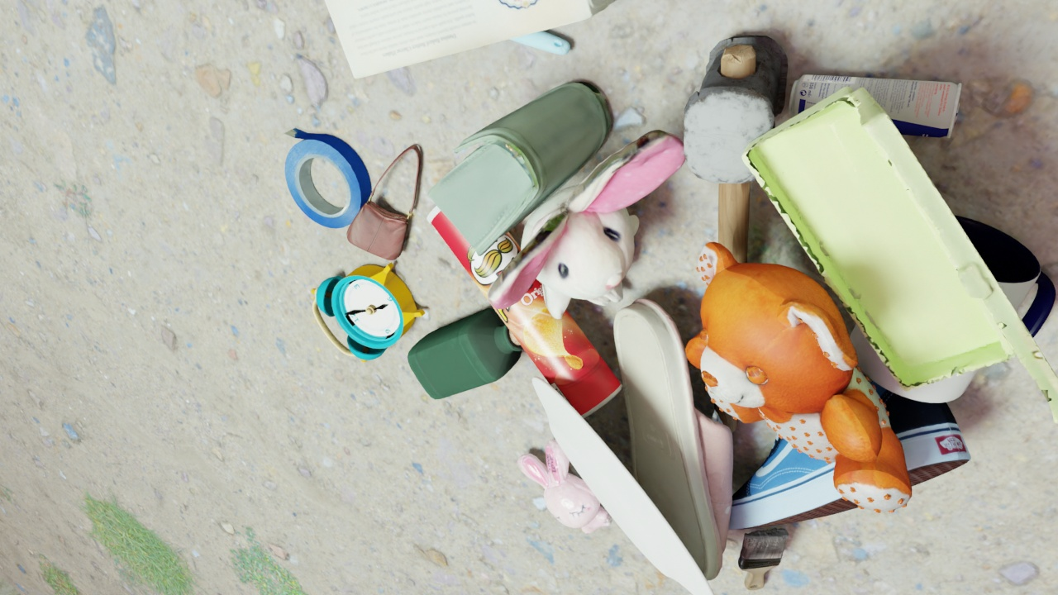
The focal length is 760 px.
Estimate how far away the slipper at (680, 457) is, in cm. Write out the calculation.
Edges: (666, 313), (703, 574)
Physical size across the view ~ 22.5 cm
Size in the image = sqrt((703 - 666)**2 + (574 - 313)**2) = 264 px
Depth = focal length * physical size / size in the image = 760 * 22.5 / 264 = 64.8 cm
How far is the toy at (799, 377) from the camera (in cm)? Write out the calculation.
Edges: (693, 337), (911, 496)
Physical size across the view ~ 17.1 cm
Size in the image = sqrt((911 - 693)**2 + (496 - 337)**2) = 270 px
Depth = focal length * physical size / size in the image = 760 * 17.1 / 270 = 48.1 cm
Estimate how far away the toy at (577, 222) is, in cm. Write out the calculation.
Edges: (653, 131), (553, 318)
Physical size across the view ~ 15.4 cm
Size in the image = sqrt((653 - 553)**2 + (318 - 131)**2) = 212 px
Depth = focal length * physical size / size in the image = 760 * 15.4 / 212 = 55.2 cm
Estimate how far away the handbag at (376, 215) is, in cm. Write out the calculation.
Edges: (421, 146), (357, 247)
Physical size across the view ~ 11.1 cm
Size in the image = sqrt((421 - 357)**2 + (247 - 146)**2) = 120 px
Depth = focal length * physical size / size in the image = 760 * 11.1 / 120 = 70.3 cm
